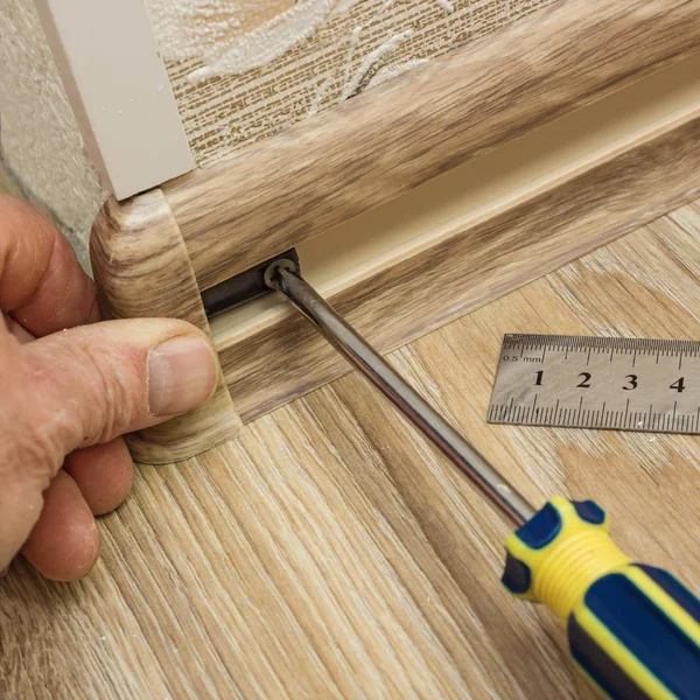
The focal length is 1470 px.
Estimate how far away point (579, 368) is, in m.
0.353
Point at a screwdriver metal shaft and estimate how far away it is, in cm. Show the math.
Pixel: (396, 389)
Edge pixels: (272, 265), (529, 519)
Size in the image = √((529 - 272)² + (519 - 265)²) = 361 px
Physical size ≈ 7.8 cm
Distance from the camera = focal length · physical size / size in the image = 1470 · 7.8 / 361 = 31.8 cm
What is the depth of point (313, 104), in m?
0.320
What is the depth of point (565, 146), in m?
0.369
